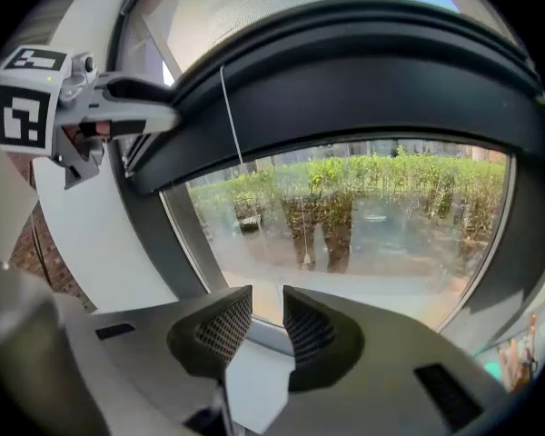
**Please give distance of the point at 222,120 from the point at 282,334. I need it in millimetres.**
599 millimetres.

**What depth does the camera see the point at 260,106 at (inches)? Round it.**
4 inches.

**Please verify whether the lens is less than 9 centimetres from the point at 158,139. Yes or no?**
No.

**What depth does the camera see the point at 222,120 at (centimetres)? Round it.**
12 centimetres.

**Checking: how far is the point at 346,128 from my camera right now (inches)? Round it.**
4 inches.

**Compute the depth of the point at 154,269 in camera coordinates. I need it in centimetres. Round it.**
38 centimetres.

